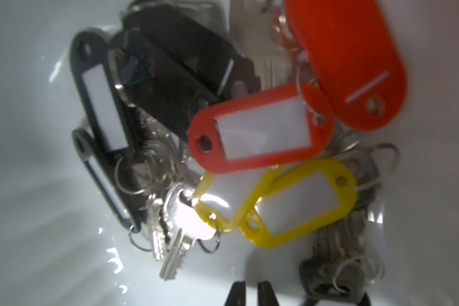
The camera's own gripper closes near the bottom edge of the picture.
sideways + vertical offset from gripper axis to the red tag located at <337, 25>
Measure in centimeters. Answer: It's 2.7 cm to the right and 9.6 cm up in the gripper's frame.
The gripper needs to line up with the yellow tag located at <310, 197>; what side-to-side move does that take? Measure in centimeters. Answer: Best guess: 2.4 cm to the right.
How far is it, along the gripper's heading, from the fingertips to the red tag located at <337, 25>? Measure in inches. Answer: 0.4 in or so.
